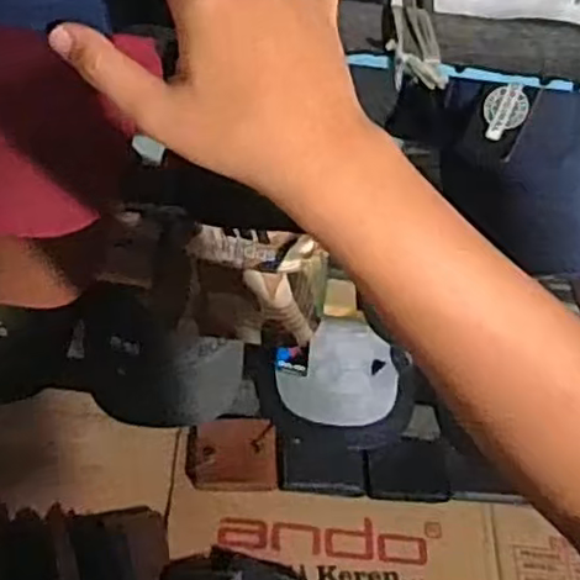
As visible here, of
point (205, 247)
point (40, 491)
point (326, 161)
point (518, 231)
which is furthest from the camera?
point (40, 491)

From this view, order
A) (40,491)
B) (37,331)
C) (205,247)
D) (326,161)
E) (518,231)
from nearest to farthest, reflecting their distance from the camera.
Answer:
(326,161)
(518,231)
(205,247)
(37,331)
(40,491)

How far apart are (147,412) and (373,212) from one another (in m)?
0.566

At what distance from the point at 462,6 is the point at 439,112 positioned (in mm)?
305

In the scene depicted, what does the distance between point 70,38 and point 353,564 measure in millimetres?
850

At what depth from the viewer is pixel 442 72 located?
1.380 ft

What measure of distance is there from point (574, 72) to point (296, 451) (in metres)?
0.753

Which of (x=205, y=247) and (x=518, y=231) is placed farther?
(x=205, y=247)

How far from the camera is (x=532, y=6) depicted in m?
0.839

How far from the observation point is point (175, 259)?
72.8 centimetres

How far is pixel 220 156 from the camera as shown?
0.356m

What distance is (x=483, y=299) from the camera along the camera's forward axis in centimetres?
36.7

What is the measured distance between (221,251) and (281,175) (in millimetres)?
348

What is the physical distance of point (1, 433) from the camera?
1.058m

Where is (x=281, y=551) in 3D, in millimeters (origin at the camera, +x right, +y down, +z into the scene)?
(-12, 332, 1038)

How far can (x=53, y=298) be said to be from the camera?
2.261ft

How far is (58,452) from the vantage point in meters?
1.081

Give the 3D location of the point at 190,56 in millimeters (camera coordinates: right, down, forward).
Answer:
(-45, -105, 350)

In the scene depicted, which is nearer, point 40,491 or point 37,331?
point 37,331

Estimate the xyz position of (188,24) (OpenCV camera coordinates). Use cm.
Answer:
(-4.6, -12.0, 35.0)

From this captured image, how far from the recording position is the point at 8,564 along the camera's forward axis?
924 millimetres

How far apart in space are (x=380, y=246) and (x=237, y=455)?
2.557ft

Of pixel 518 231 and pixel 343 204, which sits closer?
pixel 343 204
